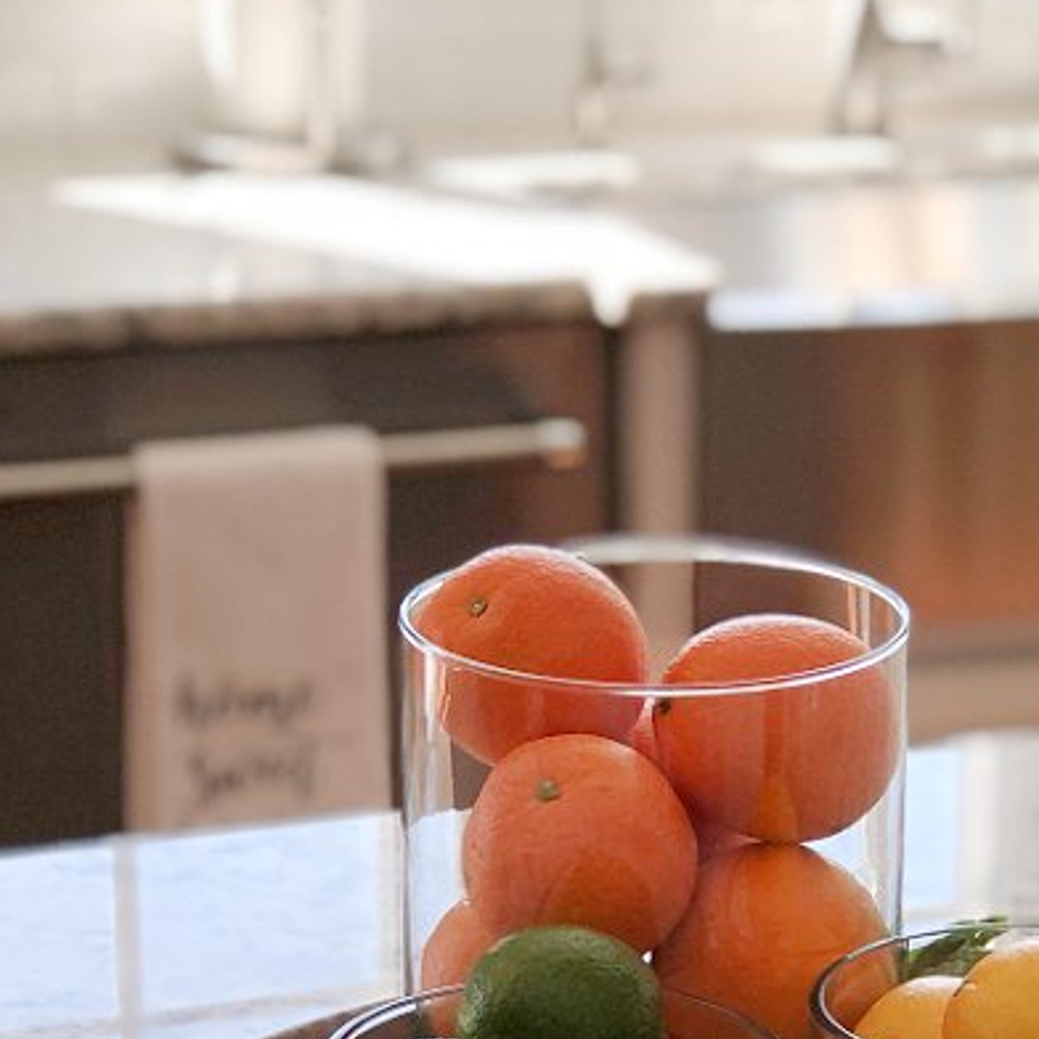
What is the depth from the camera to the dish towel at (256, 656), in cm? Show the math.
Edges: (256, 436), (256, 824)
Actual span parallel to the image plane ~ 28.4 cm
Span in the image = 824 - 436 = 388 px
Focal length ~ 3050 px
Distance = focal length * actual span / span in the image = 3050 * 28.4 / 388 = 223.2 cm
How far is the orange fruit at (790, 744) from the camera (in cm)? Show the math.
Edges: (651, 729), (899, 729)
Actual span parallel to the image plane ~ 6.3 cm
Span in the image = 899 - 651 = 248 px
Distance = focal length * actual span / span in the image = 3050 * 6.3 / 248 = 77.5 cm
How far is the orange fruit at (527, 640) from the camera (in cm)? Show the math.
Edges: (408, 630), (643, 630)
Actual span parallel to the image plane ~ 6.0 cm
Span in the image = 643 - 408 = 235 px
Distance = focal length * actual span / span in the image = 3050 * 6.0 / 235 = 77.9 cm
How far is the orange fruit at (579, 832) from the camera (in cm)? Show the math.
Edges: (460, 852), (699, 852)
Actual span parallel to the image plane ~ 5.9 cm
Span in the image = 699 - 460 = 239 px
Distance = focal length * actual span / span in the image = 3050 * 5.9 / 239 = 75.3 cm
